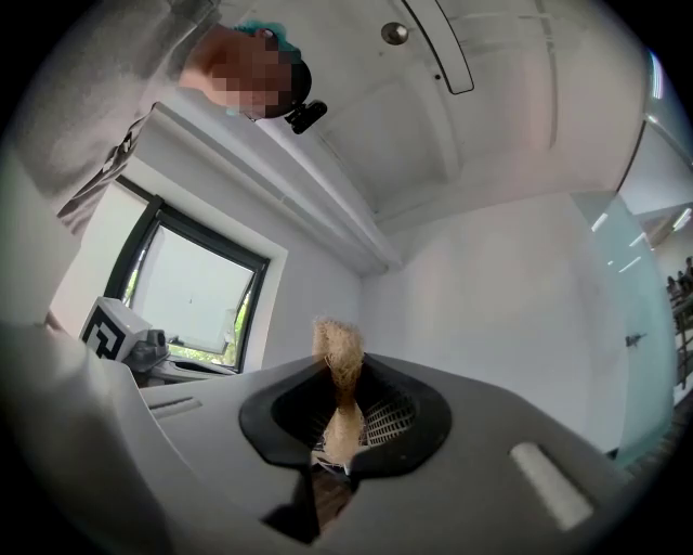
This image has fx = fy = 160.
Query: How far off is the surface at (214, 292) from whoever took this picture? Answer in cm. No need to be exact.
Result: 102 cm
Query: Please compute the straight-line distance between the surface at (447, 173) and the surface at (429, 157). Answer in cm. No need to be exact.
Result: 29 cm
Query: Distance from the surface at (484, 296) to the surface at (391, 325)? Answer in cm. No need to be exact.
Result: 86 cm
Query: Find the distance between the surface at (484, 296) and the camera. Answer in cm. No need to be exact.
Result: 110 cm
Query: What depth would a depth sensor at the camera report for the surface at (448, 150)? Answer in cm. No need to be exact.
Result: 132 cm
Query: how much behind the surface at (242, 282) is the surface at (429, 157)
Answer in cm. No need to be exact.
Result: 36 cm
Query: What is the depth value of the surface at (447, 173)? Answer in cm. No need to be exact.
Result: 156 cm
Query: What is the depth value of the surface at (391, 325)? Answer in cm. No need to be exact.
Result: 151 cm
